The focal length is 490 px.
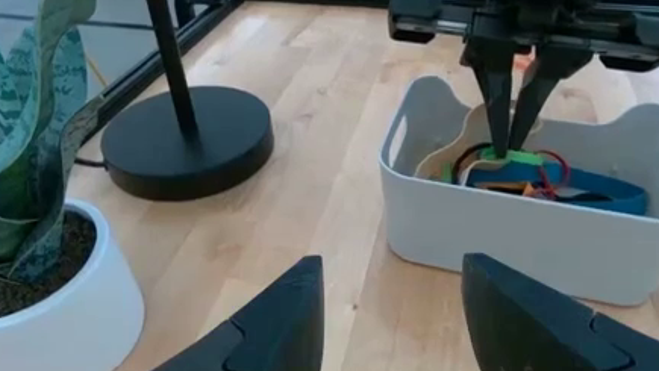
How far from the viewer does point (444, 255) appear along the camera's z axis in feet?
1.083

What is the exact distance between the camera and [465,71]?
0.569 metres

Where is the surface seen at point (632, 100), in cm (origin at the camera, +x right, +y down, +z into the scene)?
(32.2, -9.0, 50.7)

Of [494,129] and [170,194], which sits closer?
[494,129]

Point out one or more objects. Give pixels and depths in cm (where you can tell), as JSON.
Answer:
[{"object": "rubber bands", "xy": [540, 179]}, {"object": "bin", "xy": [540, 215], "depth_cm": 28.1}]

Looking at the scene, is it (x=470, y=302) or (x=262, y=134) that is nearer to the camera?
(x=470, y=302)

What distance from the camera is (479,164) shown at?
0.372 metres

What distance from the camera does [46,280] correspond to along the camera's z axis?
10.61 inches

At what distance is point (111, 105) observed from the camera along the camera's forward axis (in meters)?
0.515

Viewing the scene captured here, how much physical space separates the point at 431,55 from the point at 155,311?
0.440m

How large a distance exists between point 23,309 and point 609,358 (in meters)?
0.275

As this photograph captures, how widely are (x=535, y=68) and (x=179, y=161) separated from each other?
28.2 centimetres

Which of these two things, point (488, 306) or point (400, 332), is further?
point (400, 332)

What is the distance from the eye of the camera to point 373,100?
1.721 ft

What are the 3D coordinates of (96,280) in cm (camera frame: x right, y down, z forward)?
(-12.6, 5.2, 26.9)

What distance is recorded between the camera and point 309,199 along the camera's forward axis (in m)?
0.409

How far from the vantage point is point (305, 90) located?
0.548 m

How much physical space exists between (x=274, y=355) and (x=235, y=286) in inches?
11.32
